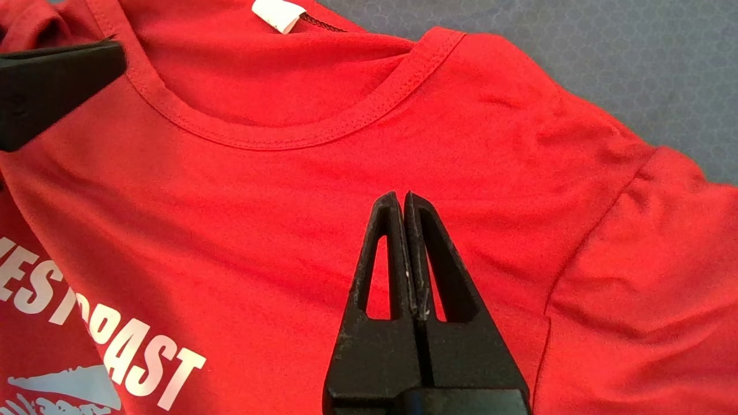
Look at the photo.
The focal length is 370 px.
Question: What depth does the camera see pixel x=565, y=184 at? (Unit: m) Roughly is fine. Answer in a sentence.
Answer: From where the picture was taken, pixel x=565, y=184 is about 0.18 metres away.

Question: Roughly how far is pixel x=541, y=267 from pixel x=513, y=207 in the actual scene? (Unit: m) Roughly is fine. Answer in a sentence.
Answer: distance from pixel x=541, y=267 to pixel x=513, y=207 is roughly 0.03 metres

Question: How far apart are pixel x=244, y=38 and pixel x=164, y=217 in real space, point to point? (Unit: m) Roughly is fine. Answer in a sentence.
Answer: A straight line from pixel x=244, y=38 to pixel x=164, y=217 would be 0.10 metres long.

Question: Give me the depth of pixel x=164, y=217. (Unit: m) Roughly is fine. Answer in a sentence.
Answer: The estimated depth of pixel x=164, y=217 from the camera is 0.19 metres.

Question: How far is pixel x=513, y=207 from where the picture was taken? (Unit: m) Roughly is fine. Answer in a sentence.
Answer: The camera's distance to pixel x=513, y=207 comes out to 0.18 metres.

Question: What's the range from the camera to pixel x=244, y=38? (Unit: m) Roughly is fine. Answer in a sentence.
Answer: From the viewpoint of this photo, pixel x=244, y=38 is 0.20 metres away.

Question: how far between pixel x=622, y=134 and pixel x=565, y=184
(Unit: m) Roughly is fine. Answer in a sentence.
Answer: The distance of pixel x=622, y=134 from pixel x=565, y=184 is about 0.04 metres.

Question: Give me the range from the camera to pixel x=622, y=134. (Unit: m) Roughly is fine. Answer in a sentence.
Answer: The distance from the camera to pixel x=622, y=134 is 0.18 metres.

